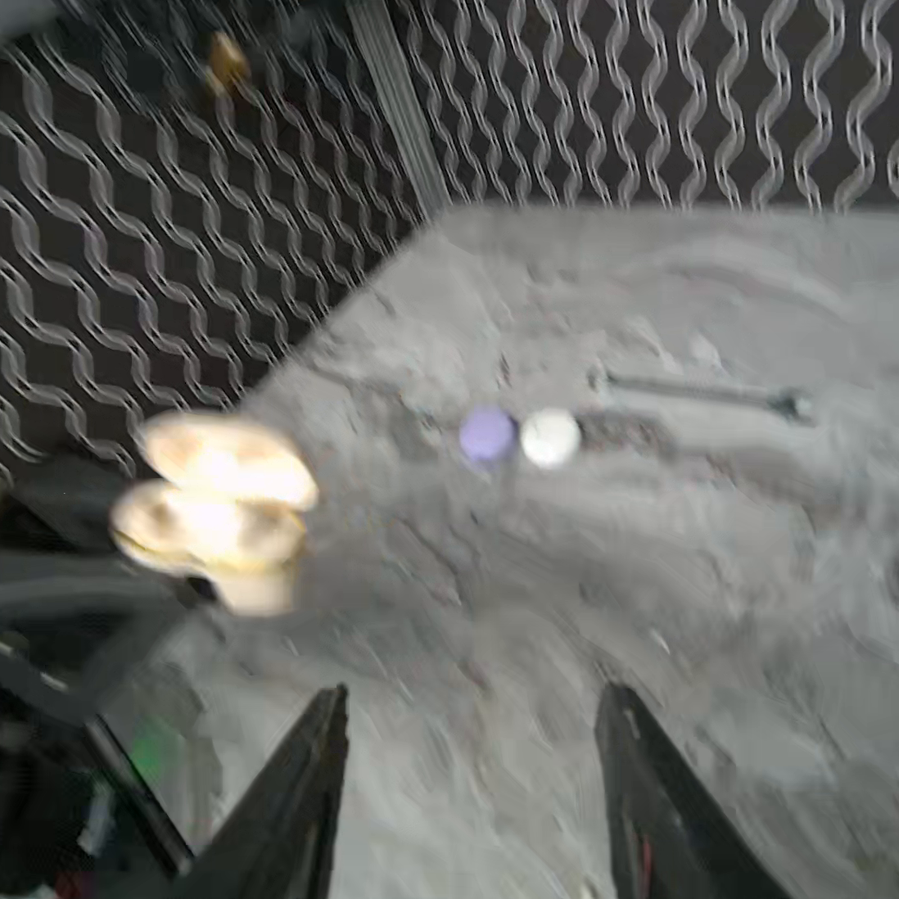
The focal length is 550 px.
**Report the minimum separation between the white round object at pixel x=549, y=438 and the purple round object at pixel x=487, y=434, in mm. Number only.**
12

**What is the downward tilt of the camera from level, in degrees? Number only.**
44

